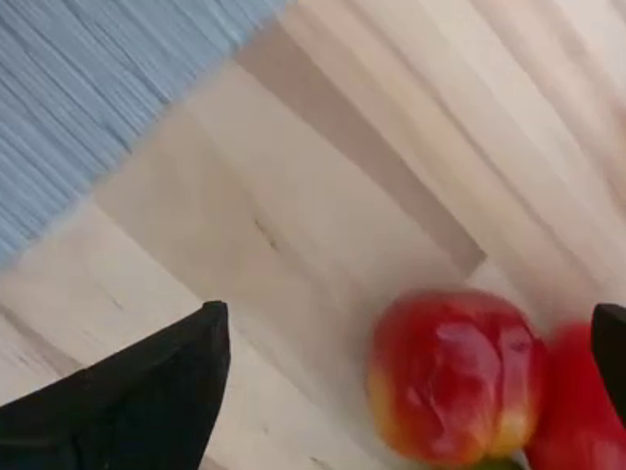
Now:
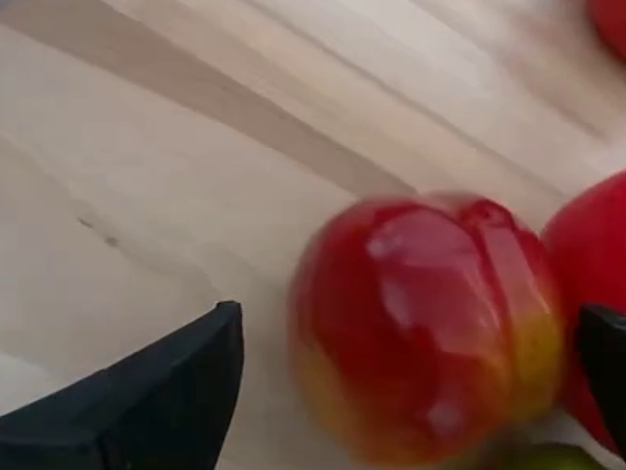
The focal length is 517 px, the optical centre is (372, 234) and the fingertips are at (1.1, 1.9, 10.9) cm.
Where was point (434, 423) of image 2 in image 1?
[434, 448]
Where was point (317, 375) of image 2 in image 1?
[378, 390]
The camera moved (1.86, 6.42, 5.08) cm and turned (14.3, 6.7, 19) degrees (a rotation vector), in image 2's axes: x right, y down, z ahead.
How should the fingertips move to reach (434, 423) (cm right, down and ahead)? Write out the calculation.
Same point in image 1: (434, 448)
Lens distortion: small
Without the rotation = (434, 448) rotated by (-14.3, -6.7, -19) degrees = (476, 585)
Shift in y = 585 - 423 = 162 px
Pixels from centre = 585 - 234 = 351 px
Depth = (focal length · move down - pixels from centre · move ahead) / shift = (517 · 6.42 - 351 · 5.08) / 162 = (3319.14 - 1783.08) / 162 = 1536.06 / 162 = 9.5 cm
Right of the camera = (x - centre x) · depth / focal length = (434 - 372) · 9.5 / 517 = 1.1 cm
Down from the camera = (y - centre y) · depth / focal length = (423 - 234) · 9.5 / 517 = 3.5 cm
Offset = (right, down, depth) - fingertips = (1.1, 3.5, 9.5) - (1.1, 1.9, 10.9) = (0.0, 1.6, -1.4) cm
Is that point where the fingertips would close? maybe
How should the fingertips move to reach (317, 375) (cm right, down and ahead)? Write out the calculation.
Same point in image 1: (378, 390)
Lens distortion: small
Without the rotation = (378, 390) rotated by (-14.3, -6.7, -19) degrees = (395, 541)
Shift in y = 541 - 375 = 166 px
Pixels from centre = 541 - 234 = 307 px
Depth = (focal length · move down - pixels from centre · move ahead) / shift = (517 · 6.42 - 307 · 5.08) / 166 = (3319.14 - 1559.56) / 166 = 1759.58 / 166 = 10.6 cm
Right of the camera = (x - centre x) · depth / focal length = (317 - 372) · 10.6 / 517 = -1.1 cm
Down from the camera = (y - centre y) · depth / focal length = (375 - 234) · 10.6 / 517 = 2.9 cm
Offset = (right, down, depth) - fingertips = (-1.1, 2.9, 10.6) - (1.1, 1.9, 10.9) = (-2.2, 1.0, -0.3) cm
Is that point where the fingertips would close? maybe
